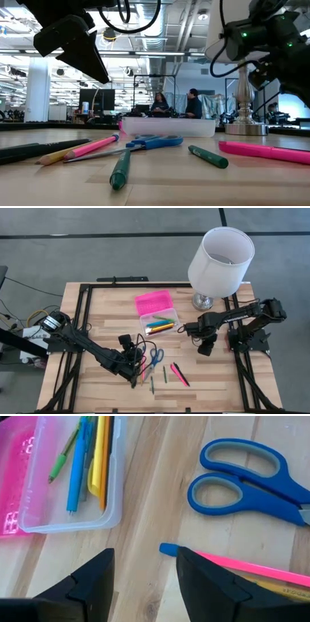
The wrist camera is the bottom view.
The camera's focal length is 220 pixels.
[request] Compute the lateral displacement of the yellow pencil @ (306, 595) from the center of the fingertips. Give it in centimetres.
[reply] right: 11.2 cm
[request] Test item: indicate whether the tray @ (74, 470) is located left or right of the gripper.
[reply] left
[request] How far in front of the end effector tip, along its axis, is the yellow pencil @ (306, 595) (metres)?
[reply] 0.026 m
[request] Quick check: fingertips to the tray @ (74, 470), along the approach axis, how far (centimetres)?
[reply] 18.3 cm
